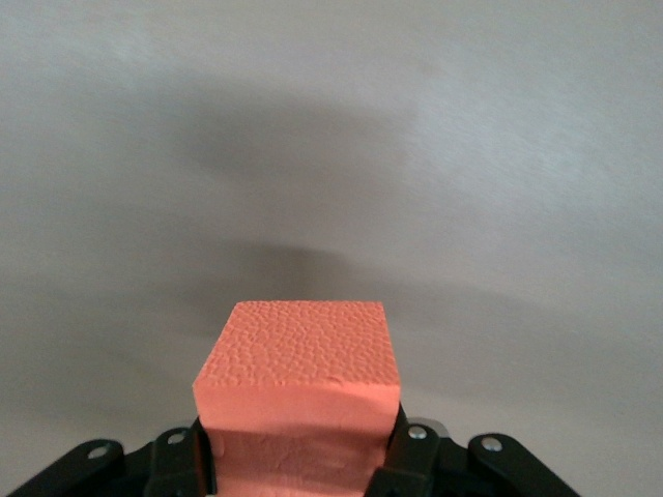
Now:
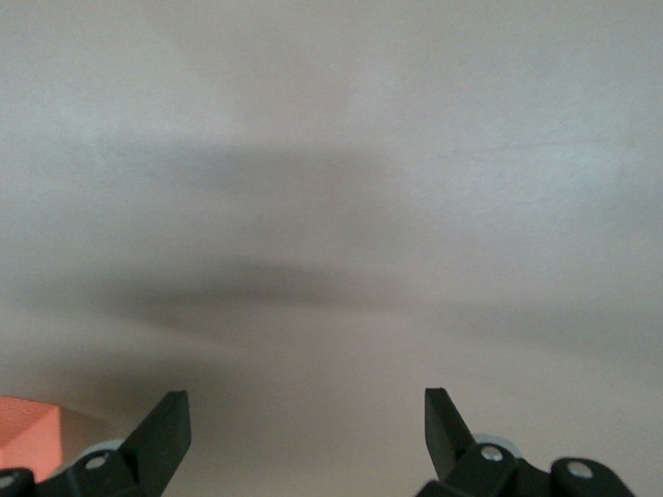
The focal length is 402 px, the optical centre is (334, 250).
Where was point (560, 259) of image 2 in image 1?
[346, 172]
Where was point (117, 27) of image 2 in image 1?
out of view
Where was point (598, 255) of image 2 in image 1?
[392, 172]
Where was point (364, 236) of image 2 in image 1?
[104, 110]
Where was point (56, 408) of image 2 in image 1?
out of view
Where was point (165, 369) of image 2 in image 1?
out of view
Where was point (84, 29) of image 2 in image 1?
out of view
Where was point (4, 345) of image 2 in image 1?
out of view
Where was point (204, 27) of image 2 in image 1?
out of view
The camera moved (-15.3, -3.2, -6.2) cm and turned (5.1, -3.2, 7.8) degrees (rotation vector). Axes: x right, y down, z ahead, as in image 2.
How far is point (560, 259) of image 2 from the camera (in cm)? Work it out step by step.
Same point in image 1: (346, 172)
Lens distortion: small
Without the rotation = (346, 172) rotated by (-5.1, 3.2, -7.8) degrees = (360, 206)
Shift in x = 360 - 560 = -200 px
Pixels from centre = 360 - 334 = 26 px
Depth = (focal length * move right - pixels from centre * move ahead) / shift = (402 * (-15.3) - 26 * (-6.2)) / (-200) = (-6150.6 - (-161.2)) / (-200) = -5989.4 / (-200) = 29.9 cm
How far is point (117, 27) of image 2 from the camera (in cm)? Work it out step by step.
Same point in image 1: out of view, so can't triangulate
Depth by eye: about 29.6 cm
